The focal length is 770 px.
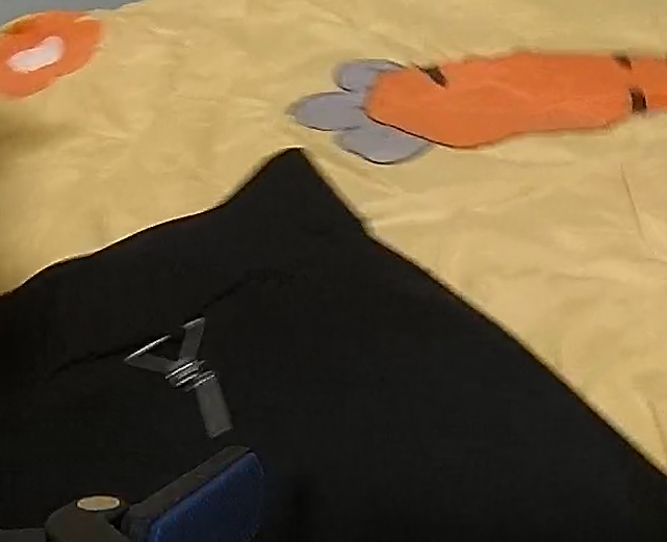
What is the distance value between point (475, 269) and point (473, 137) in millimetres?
79

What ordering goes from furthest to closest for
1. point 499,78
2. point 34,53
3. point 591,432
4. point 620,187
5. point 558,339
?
point 34,53 > point 499,78 > point 620,187 > point 558,339 > point 591,432

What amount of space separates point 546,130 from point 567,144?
0.012 m

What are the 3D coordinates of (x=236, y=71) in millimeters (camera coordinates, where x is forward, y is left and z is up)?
(369, 49, 95)

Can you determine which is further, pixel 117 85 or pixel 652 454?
pixel 117 85

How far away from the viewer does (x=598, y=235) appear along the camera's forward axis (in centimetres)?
25.7

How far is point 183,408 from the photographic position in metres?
0.206

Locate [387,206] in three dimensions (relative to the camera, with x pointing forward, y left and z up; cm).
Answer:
(28.0, -1.9, 2.3)

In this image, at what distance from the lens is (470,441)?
181 mm

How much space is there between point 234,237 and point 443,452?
0.355ft

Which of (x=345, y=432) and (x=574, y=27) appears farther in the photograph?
(x=574, y=27)

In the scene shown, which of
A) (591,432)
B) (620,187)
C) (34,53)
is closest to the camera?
(591,432)

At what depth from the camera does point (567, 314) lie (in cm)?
23.2

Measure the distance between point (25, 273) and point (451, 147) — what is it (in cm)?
17.1

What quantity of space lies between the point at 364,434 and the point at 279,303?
5.6 centimetres

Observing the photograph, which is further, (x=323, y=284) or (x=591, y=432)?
(x=323, y=284)

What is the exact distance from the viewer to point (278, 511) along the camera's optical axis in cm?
17.8

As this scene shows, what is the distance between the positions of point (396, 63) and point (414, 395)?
0.691 ft

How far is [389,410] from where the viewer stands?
0.636ft

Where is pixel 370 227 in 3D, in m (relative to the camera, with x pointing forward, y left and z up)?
(0.273, -0.013, 0.015)

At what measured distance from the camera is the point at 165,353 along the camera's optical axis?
8.80 inches

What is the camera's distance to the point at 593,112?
1.039 ft

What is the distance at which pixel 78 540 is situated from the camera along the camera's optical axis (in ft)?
0.276
